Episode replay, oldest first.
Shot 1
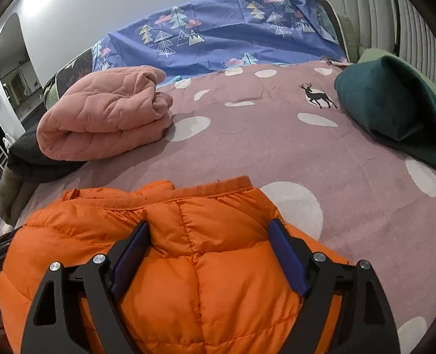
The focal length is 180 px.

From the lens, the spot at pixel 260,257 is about 4 inches away.
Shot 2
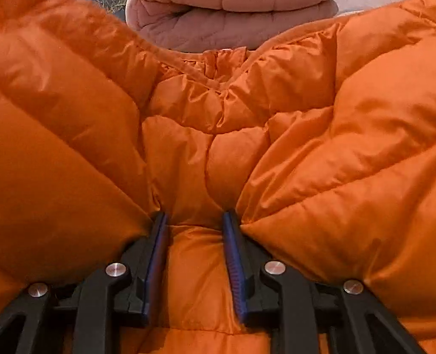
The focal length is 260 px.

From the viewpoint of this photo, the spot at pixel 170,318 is 3 inches away.
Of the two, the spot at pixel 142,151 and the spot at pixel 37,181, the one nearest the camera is the spot at pixel 37,181.
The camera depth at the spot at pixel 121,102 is 4 inches.
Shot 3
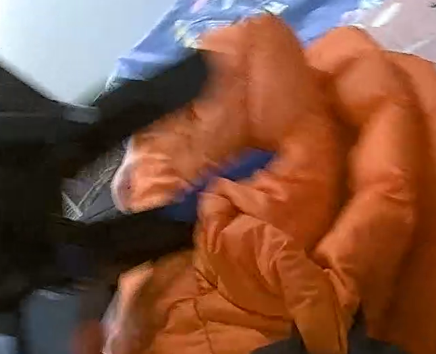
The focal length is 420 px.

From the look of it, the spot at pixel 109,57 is 63 inches from the camera.
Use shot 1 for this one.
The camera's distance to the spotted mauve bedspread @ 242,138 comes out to 8 inches.
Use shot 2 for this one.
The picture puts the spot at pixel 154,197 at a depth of 5 inches.
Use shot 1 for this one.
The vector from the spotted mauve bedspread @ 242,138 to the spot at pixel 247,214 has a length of 4 inches.
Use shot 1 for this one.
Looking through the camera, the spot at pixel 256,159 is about 7 inches away.
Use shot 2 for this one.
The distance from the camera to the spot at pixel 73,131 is 3 inches.
